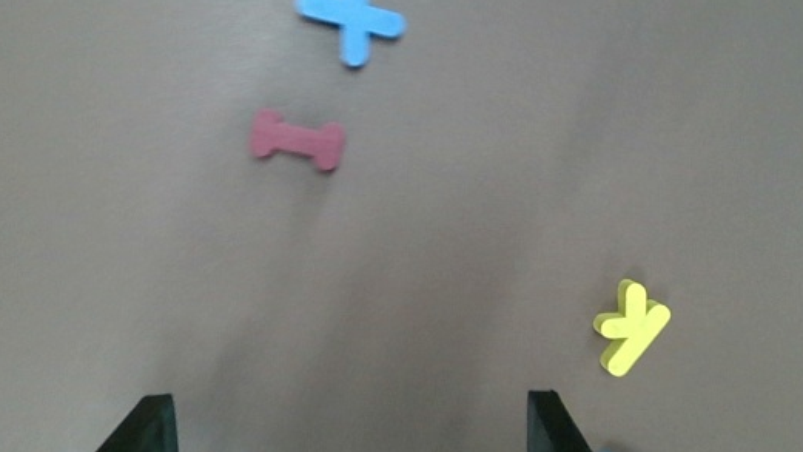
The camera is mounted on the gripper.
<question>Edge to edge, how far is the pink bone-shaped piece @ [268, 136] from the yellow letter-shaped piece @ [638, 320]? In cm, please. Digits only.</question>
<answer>11.5</answer>
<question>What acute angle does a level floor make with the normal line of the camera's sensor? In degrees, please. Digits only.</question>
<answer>79</answer>
